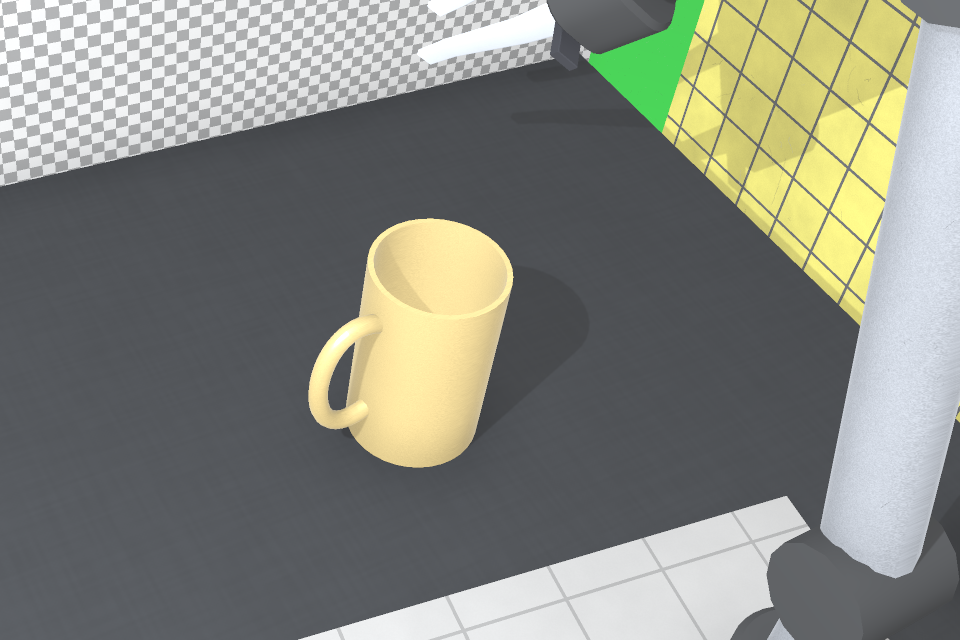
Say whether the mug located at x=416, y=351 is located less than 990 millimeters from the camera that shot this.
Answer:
Yes.
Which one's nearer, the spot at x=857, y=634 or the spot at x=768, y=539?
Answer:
spot at x=857, y=634
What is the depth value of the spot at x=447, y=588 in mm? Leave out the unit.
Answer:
693
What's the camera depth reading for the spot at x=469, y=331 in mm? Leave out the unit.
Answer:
677
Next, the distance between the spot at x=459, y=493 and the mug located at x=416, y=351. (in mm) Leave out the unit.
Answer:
98
